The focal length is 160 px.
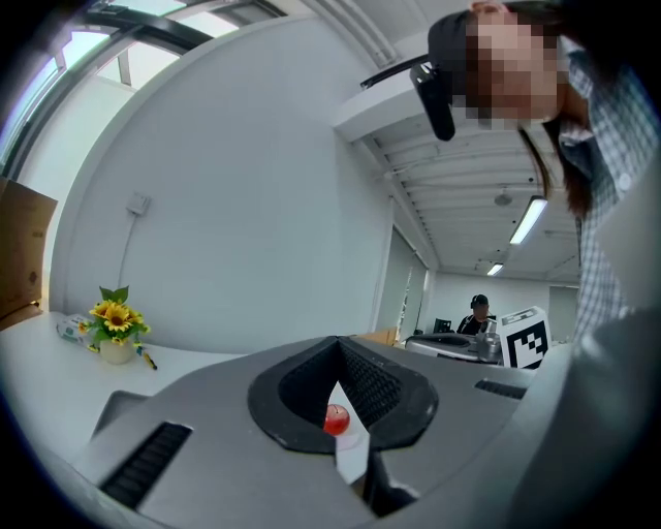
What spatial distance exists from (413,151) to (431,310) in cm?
431.7

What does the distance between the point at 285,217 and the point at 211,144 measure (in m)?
0.55

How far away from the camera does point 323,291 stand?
1119 mm

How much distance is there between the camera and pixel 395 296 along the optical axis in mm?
2698

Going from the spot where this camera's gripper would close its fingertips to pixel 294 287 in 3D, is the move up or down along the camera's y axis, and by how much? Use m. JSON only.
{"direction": "down", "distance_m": 0.106}

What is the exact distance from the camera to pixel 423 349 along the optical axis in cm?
18.1

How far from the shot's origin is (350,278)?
53.24 inches

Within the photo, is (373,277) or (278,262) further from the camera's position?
(373,277)

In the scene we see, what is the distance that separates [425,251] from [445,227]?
1030mm

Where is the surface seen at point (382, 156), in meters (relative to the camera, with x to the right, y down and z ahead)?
(0.539, -1.152, 1.464)

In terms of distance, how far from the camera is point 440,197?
1.88 metres

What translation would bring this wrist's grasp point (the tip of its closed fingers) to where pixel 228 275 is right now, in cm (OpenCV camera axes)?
(-50.4, 1.0, 54.9)

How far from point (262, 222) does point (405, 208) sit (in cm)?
198.1

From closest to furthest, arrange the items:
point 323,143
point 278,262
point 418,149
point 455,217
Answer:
point 278,262 < point 323,143 < point 418,149 < point 455,217

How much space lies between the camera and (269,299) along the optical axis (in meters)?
0.81

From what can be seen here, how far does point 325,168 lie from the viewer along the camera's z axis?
1.06 m

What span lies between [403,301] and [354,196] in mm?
2607

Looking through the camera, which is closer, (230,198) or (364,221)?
(230,198)

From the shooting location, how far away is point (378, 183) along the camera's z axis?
163.4cm

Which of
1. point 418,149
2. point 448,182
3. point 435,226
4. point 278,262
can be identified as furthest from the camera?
point 435,226

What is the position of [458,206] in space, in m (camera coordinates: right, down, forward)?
(1.861, -0.835, 1.880)

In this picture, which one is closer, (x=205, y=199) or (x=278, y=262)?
(x=205, y=199)

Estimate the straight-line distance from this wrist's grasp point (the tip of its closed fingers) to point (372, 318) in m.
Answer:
1.73

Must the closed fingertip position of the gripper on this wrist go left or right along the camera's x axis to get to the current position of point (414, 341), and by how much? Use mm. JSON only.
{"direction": "right", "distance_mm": 114}

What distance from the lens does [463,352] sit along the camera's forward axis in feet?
0.48

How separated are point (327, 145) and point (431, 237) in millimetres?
2982

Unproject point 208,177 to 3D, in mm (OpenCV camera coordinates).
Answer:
(-574, -391, 548)
